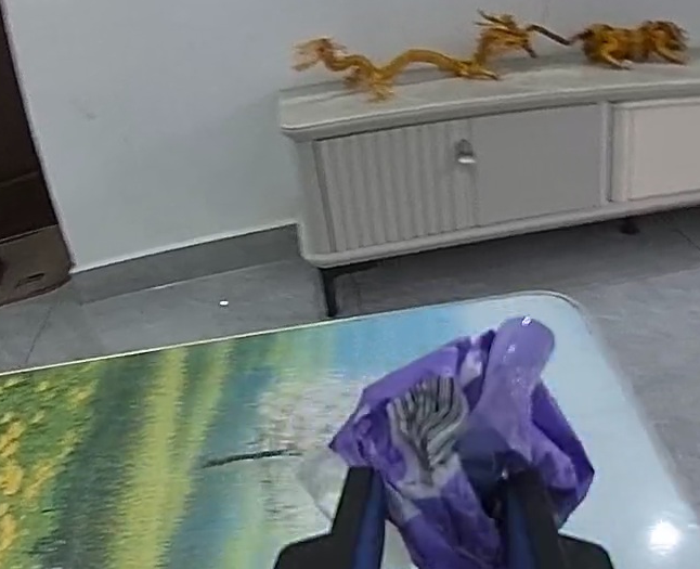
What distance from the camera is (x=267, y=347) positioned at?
18.50 inches

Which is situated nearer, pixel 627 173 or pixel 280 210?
pixel 627 173

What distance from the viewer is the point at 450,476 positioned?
10.5 centimetres

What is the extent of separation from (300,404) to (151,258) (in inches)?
50.28

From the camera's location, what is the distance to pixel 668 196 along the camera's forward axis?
133.0 centimetres

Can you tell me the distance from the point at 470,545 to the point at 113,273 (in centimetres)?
161.9

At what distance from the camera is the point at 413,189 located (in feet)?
4.106

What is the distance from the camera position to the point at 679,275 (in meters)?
1.299

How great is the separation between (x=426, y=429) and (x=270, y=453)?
28.0cm

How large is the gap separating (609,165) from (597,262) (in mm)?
229

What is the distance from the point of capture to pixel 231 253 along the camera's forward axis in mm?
1609

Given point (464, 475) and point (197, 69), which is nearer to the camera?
point (464, 475)

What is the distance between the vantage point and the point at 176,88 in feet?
4.607

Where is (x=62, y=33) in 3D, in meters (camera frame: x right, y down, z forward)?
(-0.656, -0.556, 1.315)

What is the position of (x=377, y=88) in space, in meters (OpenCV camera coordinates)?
(0.047, -0.381, 1.257)

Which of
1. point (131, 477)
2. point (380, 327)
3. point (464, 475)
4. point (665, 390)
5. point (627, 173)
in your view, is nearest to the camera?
point (464, 475)

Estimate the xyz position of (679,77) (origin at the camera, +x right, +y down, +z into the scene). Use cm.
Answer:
(67.8, -44.6, 122.7)

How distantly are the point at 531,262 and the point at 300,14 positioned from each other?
74.4 cm

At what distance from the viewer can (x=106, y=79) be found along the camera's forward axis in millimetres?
1376

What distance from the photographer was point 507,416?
0.109 m

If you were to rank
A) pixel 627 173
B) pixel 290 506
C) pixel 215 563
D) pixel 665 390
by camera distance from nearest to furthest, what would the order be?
1. pixel 215 563
2. pixel 290 506
3. pixel 665 390
4. pixel 627 173

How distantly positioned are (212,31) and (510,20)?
63.4cm
